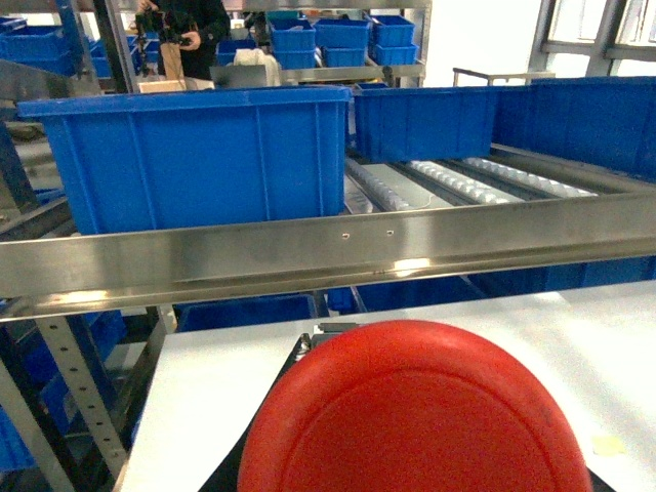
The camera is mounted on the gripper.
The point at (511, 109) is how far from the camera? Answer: 106.3 cm
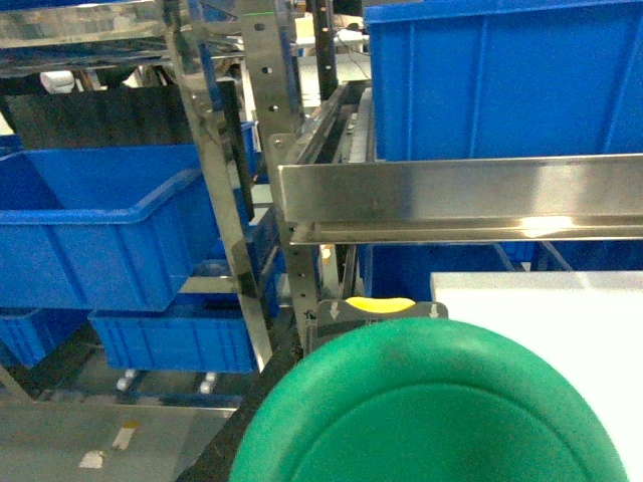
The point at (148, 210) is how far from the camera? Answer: 54.2 cm
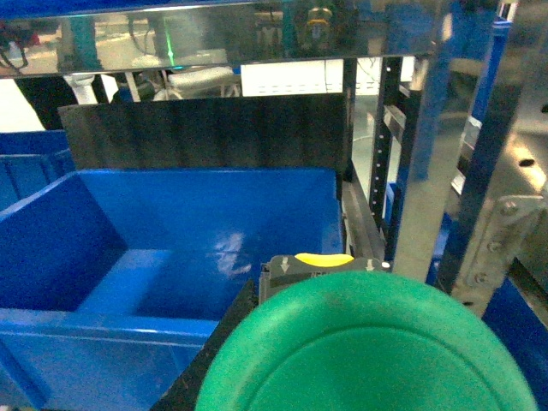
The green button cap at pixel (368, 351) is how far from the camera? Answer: 6.4 cm
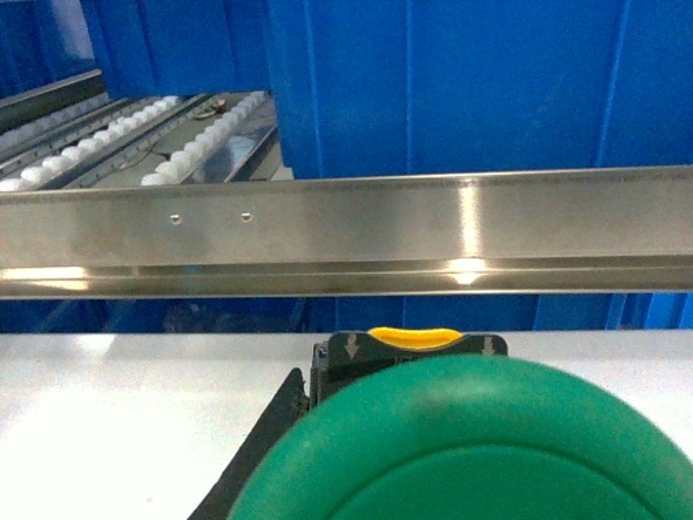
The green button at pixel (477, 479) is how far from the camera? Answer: 7.0 cm
